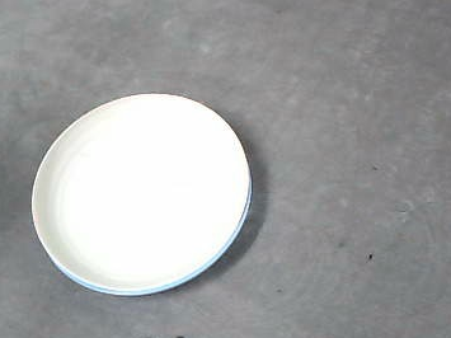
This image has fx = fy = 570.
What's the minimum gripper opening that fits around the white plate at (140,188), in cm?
Probably around 20.2 centimeters.
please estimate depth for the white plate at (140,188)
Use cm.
The white plate at (140,188) sits about 54.1 centimeters away.
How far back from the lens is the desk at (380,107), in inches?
21.1 inches.
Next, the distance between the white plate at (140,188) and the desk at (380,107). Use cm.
Roughly 23.7 centimeters in a straight line.
